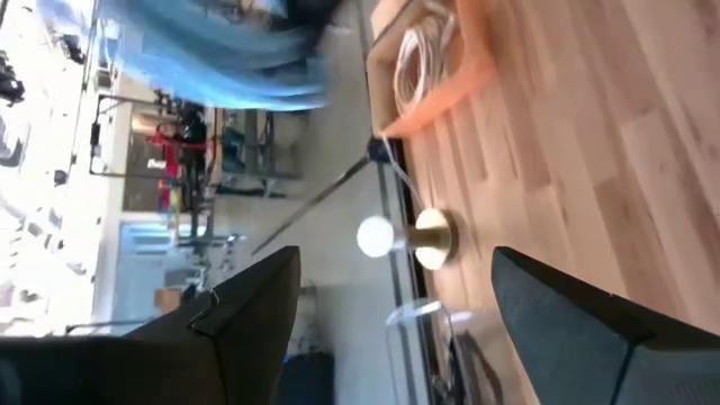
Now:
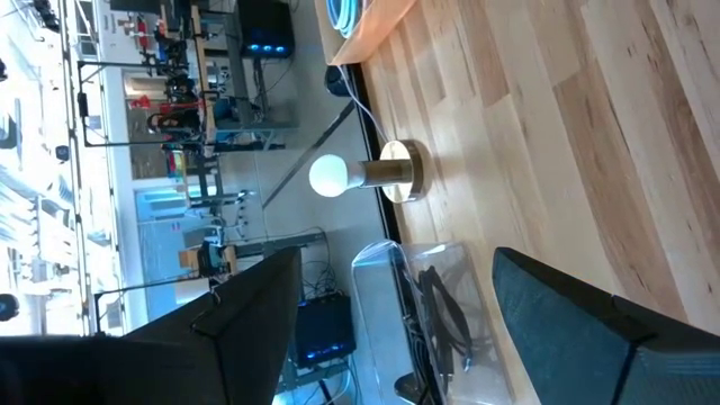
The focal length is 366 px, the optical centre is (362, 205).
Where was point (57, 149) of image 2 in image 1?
[56, 172]
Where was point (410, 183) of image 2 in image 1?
[445, 250]
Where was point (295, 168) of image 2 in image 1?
[291, 219]
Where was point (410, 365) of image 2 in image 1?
out of view
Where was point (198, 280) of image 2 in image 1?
hidden
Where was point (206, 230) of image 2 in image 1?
[189, 270]
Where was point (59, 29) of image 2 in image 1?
[82, 62]
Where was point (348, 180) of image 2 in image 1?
[392, 242]
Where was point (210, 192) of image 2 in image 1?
[200, 233]
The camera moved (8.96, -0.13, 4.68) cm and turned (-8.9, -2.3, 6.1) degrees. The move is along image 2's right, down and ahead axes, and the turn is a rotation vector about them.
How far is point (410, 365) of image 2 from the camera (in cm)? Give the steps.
Same point in image 1: out of view, so can't triangulate
Depth by eye: about 58.8 cm
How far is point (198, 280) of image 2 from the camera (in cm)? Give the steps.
Same point in image 1: hidden, so can't triangulate
Depth by eye: about 328.6 cm
